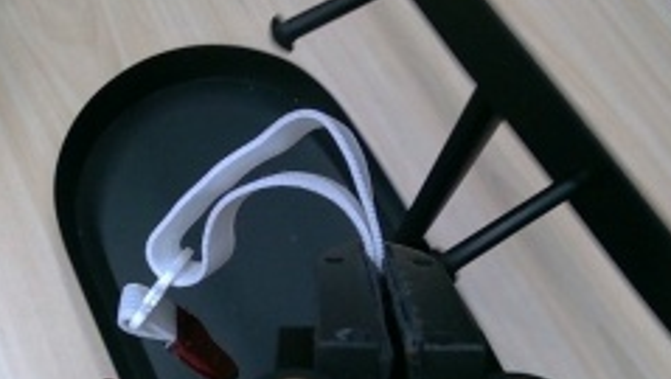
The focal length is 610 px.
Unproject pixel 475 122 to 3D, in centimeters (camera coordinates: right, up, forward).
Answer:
(4.1, 1.9, 18.4)

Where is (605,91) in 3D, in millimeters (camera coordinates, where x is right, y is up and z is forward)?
(164, 59, 385)

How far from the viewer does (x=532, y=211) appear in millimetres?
139

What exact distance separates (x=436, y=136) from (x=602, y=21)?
144 mm

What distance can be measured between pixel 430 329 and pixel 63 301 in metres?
0.272

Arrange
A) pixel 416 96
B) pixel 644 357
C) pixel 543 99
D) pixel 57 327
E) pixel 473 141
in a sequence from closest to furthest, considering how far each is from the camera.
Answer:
pixel 543 99, pixel 473 141, pixel 57 327, pixel 644 357, pixel 416 96

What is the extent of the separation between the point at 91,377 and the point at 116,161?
116 millimetres

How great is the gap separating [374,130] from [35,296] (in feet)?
0.668

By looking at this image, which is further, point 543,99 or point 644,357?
point 644,357

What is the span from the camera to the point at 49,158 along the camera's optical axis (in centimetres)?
33.2

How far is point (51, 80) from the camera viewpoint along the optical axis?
35.2 centimetres

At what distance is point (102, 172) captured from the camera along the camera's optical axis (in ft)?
1.076

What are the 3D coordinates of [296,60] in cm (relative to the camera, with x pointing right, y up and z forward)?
(-2.4, 7.6, 37.2)

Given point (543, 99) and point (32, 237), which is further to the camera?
point (32, 237)

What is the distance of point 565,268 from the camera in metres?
0.333

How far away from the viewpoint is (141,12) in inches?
14.84

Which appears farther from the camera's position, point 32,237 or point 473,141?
point 32,237

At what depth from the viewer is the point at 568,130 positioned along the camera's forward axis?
0.139 metres

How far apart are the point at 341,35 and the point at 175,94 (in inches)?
4.24

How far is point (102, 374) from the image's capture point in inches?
11.25

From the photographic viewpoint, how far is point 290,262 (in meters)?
0.317

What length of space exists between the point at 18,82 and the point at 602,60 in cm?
35.2

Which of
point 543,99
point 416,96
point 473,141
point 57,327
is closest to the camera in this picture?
point 543,99
